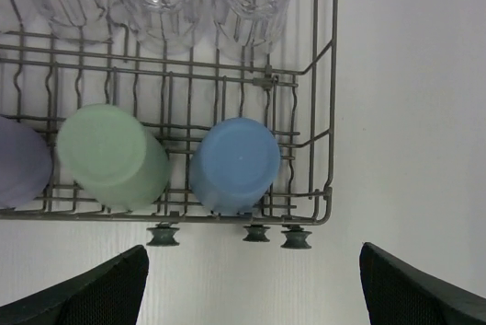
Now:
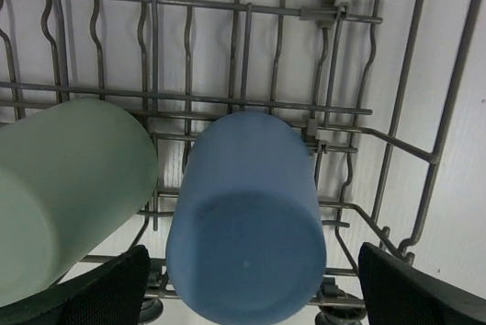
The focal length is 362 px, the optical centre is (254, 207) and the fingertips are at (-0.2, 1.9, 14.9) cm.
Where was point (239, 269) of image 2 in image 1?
[237, 160]
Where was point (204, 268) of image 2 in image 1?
[220, 159]
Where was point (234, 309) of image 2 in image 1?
[236, 183]
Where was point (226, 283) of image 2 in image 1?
[231, 167]
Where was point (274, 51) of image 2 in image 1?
[239, 102]
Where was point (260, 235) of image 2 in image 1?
[246, 142]
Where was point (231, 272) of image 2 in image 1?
[234, 161]
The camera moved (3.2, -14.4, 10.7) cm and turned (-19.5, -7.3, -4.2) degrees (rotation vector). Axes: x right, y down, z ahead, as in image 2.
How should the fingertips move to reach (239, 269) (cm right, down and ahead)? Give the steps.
Match in image 1: (237, 160)
Lens distortion: small
Corrected for the turn = (237, 160) rotated by (19.5, 7.3, 4.2) degrees = (293, 23)
Disparity in y = 23 − 269 = -246 px
Pixels from centre = 23 − 207 = -184 px
Depth = (focal length × move down − pixels from centre × move ahead) / disparity = (362 × (-14.4) − (-184) × 10.7) / (-246) = (-5212.8 − (-1968.8)) / (-246) = -3244 / (-246) = 13.2 cm
Right of the camera = (x − centre x) × depth / focal length = (239 − 254) × 13.2 / 362 = -0.5 cm
Down from the camera = (y − centre y) × depth / focal length = (269 − 207) × 13.2 / 362 = 2.3 cm
From the fingertips = (right, down, depth) − fingertips = (-0.5, 2.3, 13.2) − (-0.2, 1.9, 14.9) = (-0.3, 0.4, -1.7) cm
Between the fingers? maybe
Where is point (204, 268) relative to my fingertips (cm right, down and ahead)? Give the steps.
Match in image 1: (220, 159)
Lens distortion: small
Corrected for the turn = (220, 159) rotated by (19.5, 7.3, 4.2) degrees = (274, 22)
Disparity in y = 22 − 268 = -246 px
Pixels from centre = 22 − 207 = -185 px
Depth = (focal length × move down − pixels from centre × move ahead) / disparity = (362 × (-14.4) − (-185) × 10.7) / (-246) = (-5212.8 − (-1979.5)) / (-246) = -3233.3 / (-246) = 13.1 cm
Right of the camera = (x − centre x) × depth / focal length = (204 − 254) × 13.1 / 362 = -1.8 cm
Down from the camera = (y − centre y) × depth / focal length = (268 − 207) × 13.1 / 362 = 2.2 cm
From the fingertips = (right, down, depth) − fingertips = (-1.8, 2.2, 13.1) − (-0.2, 1.9, 14.9) = (-1.6, 0.3, -1.8) cm
Between the fingers? maybe
